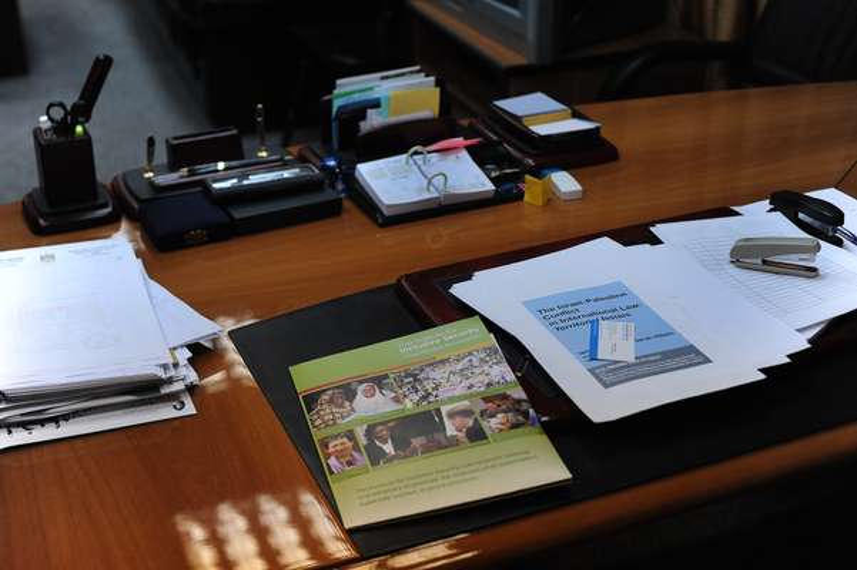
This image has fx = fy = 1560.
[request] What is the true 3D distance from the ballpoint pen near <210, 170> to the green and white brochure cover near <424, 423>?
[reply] About 0.53 m.
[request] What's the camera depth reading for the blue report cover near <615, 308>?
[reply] About 1.51 m.
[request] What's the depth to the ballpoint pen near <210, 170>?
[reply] About 1.77 m.
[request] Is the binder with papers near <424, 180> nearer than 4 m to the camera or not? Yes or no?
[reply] Yes.
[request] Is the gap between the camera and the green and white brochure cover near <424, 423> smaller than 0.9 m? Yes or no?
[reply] No.
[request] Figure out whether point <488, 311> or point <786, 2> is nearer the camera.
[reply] Point <488, 311>.
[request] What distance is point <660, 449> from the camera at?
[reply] About 1.38 m.
